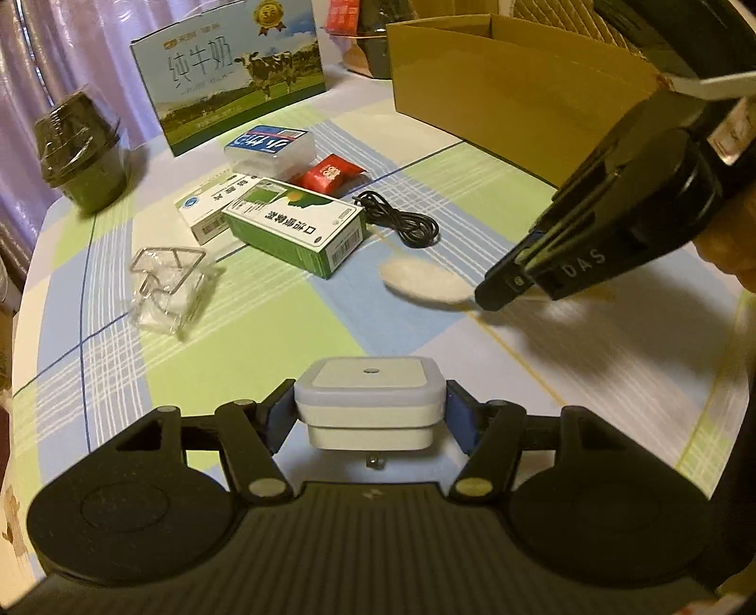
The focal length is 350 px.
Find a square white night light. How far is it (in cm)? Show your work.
Pixel: (370, 402)
Edge pixels: (296, 405), (445, 403)
Apparent span = √((445 - 296)² + (405 - 403)²) = 149 px
Physical span ≈ 5.7 cm
Depth = focal length × physical span / apparent span = 350 × 5.7 / 149 = 13.4 cm
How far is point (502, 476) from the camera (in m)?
0.063
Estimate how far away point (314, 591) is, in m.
0.037
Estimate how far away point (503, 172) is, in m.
0.328
